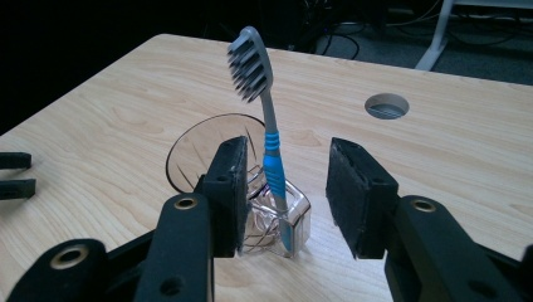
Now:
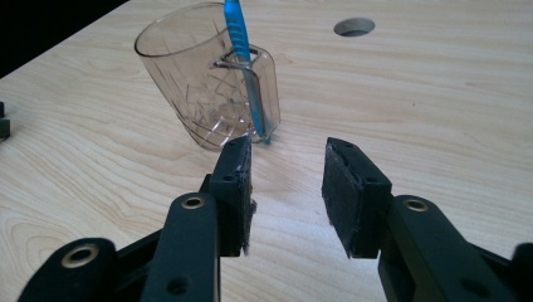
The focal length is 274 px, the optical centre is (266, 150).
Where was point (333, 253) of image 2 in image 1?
out of view
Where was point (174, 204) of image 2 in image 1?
on the gripper
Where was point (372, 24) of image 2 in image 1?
[405, 103]
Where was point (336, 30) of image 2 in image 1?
[367, 105]
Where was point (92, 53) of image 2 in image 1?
[117, 98]
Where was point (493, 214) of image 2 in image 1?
out of view
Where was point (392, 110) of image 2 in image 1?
hidden
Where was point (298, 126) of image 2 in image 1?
[326, 234]
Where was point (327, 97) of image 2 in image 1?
hidden
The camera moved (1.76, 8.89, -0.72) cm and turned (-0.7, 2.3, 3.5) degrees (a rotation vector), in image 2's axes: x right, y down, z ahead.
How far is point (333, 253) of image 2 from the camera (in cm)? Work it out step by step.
Match in image 1: out of view, so can't triangulate
Estimated depth ≈ 17.0 cm
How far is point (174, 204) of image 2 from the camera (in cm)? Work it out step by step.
Match in image 1: it moves with the camera, so can't triangulate
Estimated depth ≈ 7.0 cm
